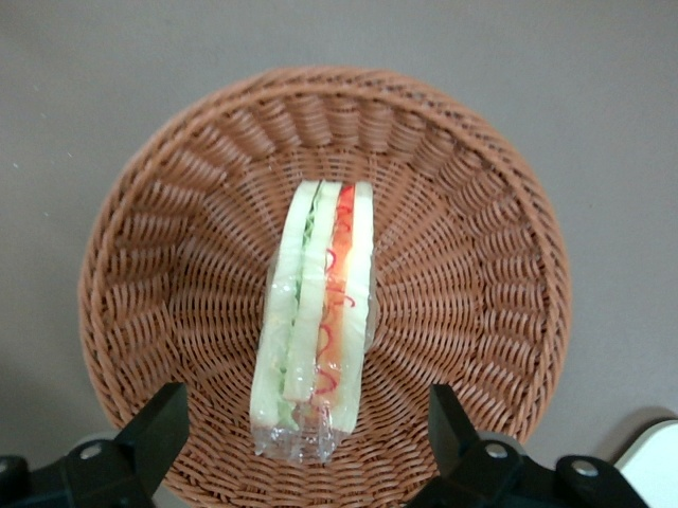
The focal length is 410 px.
[INFO] point (617, 167) vs point (306, 459) nearer camera: point (306, 459)
[INFO] depth reading for point (601, 199) (centimeters): 30.1
[INFO] point (302, 51) depth estimate (centimeters): 27.5
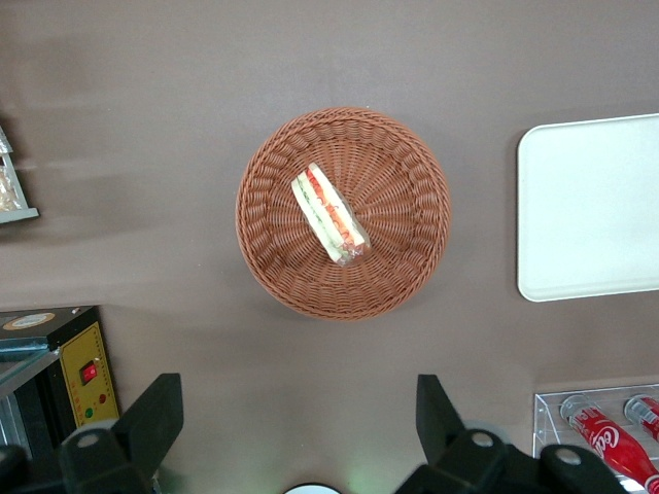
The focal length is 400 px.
[INFO] point (74, 465) vs point (391, 273) nearer camera: point (74, 465)
[INFO] depth reading for point (279, 400) (centimeters): 66.6
[INFO] point (628, 128) depth estimate (centimeters): 57.0
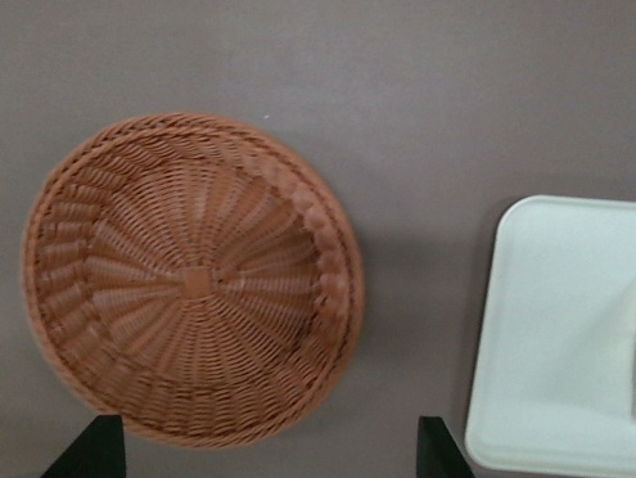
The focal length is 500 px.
[INFO] depth reading for point (221, 104) (centimeters): 43.9
[INFO] point (5, 122) depth estimate (centimeters): 45.1
